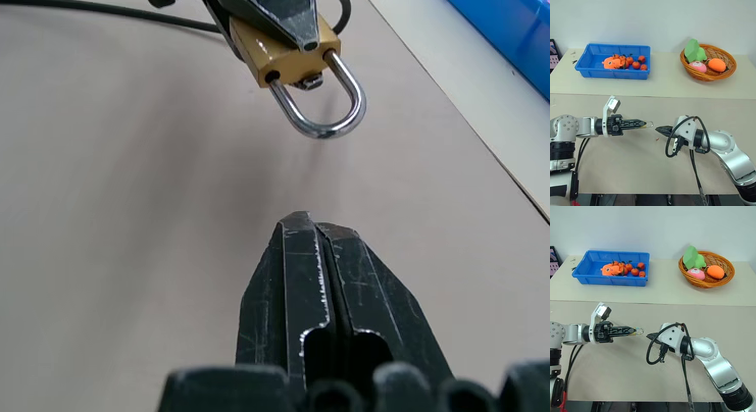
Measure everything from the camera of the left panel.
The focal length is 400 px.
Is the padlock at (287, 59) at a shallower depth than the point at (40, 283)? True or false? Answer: true
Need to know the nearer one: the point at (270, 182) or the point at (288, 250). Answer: point at (288, 250)
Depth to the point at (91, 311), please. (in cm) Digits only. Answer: 16.1
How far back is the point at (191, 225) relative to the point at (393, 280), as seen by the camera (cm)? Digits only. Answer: 12.5
